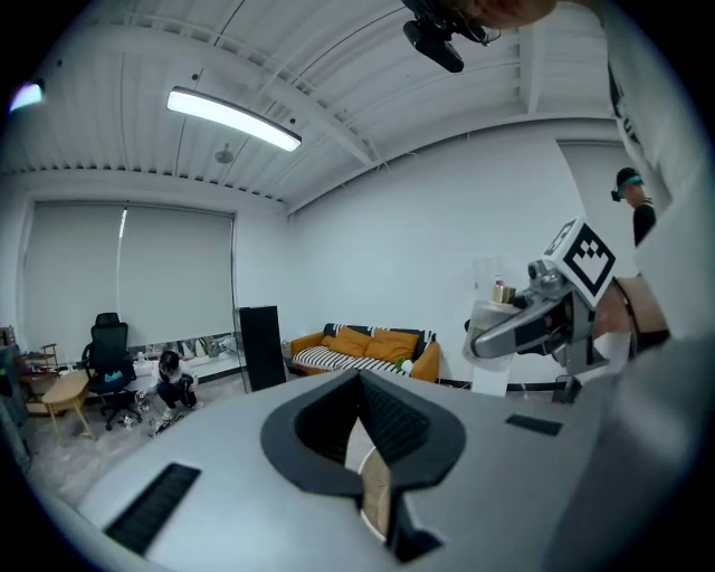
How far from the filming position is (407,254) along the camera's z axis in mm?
1936

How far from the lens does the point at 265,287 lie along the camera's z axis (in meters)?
2.81

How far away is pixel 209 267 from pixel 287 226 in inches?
66.38

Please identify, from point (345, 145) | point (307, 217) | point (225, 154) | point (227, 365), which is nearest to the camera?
point (225, 154)

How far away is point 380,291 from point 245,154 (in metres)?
2.55

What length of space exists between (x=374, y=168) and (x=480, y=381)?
2848 millimetres

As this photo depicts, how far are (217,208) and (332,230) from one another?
2011mm

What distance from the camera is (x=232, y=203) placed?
2321 millimetres

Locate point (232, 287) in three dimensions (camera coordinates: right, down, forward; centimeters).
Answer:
(-212.1, 2.4, 249.5)

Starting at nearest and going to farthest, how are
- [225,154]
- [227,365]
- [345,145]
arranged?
[225,154], [345,145], [227,365]

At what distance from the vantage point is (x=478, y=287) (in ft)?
4.27

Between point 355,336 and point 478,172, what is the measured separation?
2.44 m

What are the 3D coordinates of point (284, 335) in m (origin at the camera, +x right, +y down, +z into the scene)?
(-1.404, 0.950, 3.017)

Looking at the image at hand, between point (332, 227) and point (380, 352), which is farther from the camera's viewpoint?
point (332, 227)

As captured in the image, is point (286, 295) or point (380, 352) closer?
point (380, 352)

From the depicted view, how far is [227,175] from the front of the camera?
1.90 metres

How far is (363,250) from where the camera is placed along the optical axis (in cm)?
229.2

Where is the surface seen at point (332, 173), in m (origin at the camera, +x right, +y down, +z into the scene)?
(-0.390, -1.742, 2.311)

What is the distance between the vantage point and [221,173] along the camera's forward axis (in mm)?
1812

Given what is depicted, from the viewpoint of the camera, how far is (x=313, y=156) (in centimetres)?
193.6

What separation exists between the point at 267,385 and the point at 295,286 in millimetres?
2023

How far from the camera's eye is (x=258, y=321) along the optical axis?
5.198ft
